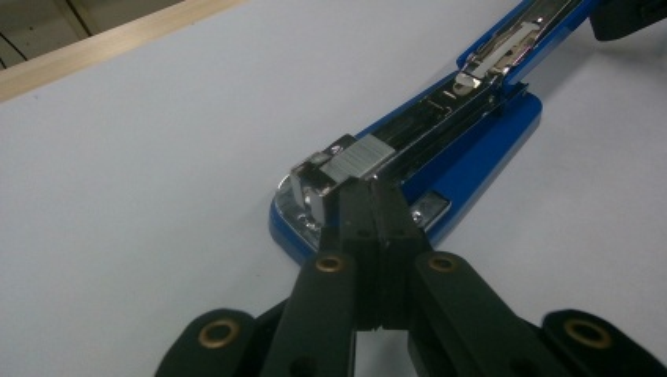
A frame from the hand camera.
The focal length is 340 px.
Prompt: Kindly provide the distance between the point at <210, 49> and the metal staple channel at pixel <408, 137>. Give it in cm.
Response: My estimate is 17.1 cm.

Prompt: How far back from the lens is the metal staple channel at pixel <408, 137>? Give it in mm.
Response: Close to 121 mm.

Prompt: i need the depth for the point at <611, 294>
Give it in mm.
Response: The depth is 113 mm.

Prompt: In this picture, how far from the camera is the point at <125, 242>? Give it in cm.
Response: It's about 13.7 cm away.

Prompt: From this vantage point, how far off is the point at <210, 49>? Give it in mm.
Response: The point at <210, 49> sits about 228 mm away.

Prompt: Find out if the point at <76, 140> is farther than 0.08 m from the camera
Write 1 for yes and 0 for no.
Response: 1

